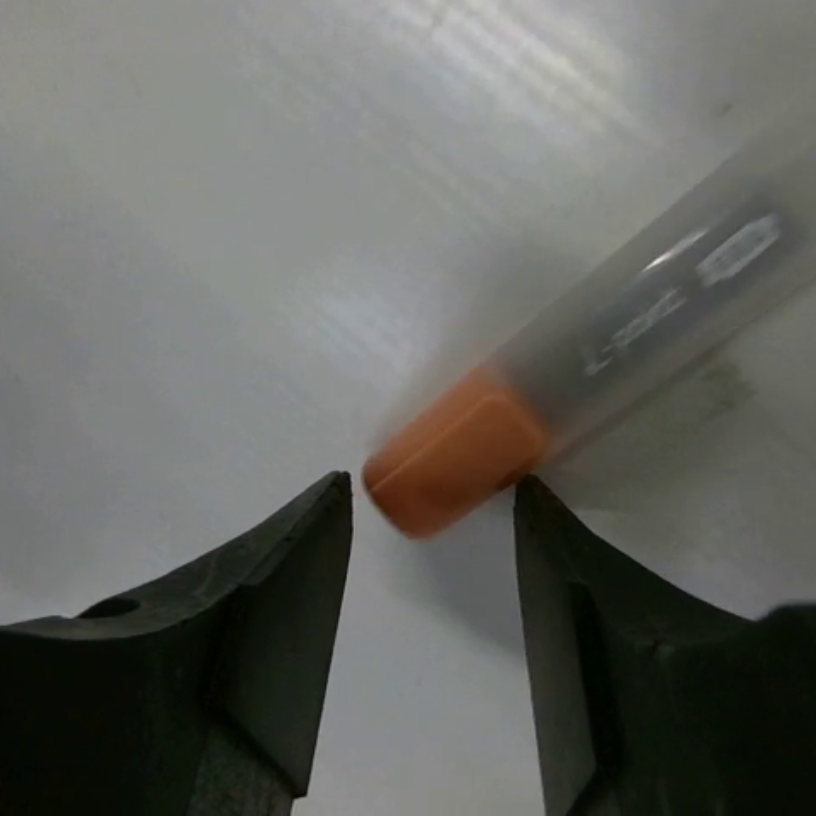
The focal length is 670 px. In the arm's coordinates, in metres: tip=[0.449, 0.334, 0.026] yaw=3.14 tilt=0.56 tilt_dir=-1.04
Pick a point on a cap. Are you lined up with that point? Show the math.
Cap: pixel (478, 441)
Going straight down, the gripper lands at: (430, 488)
Gap right in the image ≈ 0.016 m
Gap up in the image ≈ 0.020 m
Image right, in the arm's axes = (cos(yaw), sin(yaw)) = (cos(3.14), sin(3.14)) = (-1.000, 0.002)
Image up, in the arm's axes = (-sin(yaw), cos(yaw)) = (-0.002, -1.000)
Move = gap right × image right + gap up × image up = 0.016 × (-1.000, 0.002) + 0.020 × (-0.002, -1.000) = (-0.016, -0.020) m
Target = tip + move = (0.449, 0.334) + (-0.016, -0.020) = (0.433, 0.314) m
Distance to move = √((-0.016)² + (-0.020)²) = 0.026 m
Lined up (within 0.02 m)? 0.026 ≥ 0.02, so no
